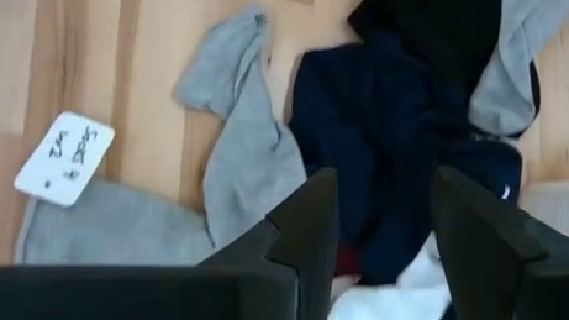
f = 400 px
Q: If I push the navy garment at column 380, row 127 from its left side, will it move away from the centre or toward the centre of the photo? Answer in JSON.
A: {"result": "away from the centre"}
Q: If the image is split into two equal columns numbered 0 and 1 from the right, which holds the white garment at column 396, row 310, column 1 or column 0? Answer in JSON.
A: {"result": "column 0"}
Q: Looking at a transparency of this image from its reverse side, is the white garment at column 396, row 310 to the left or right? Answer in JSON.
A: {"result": "left"}
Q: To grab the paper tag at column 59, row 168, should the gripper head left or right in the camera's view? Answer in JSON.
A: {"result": "left"}
